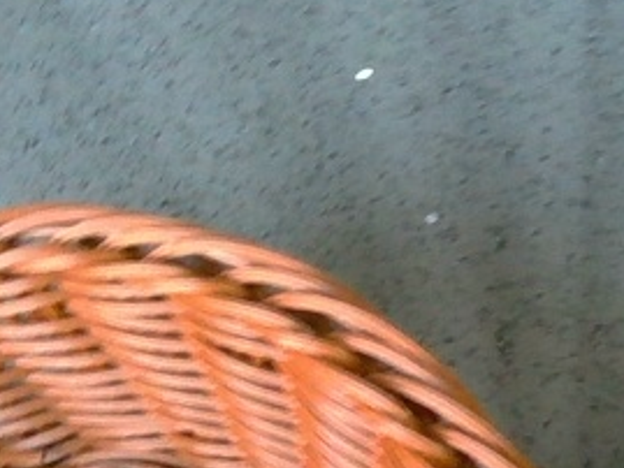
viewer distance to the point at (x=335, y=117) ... 29.7 cm
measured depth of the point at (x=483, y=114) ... 28.3 cm
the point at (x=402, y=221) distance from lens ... 26.8 cm
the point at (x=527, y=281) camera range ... 24.6 cm
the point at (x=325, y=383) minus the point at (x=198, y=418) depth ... -4.6 cm
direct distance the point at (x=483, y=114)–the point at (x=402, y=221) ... 4.5 cm
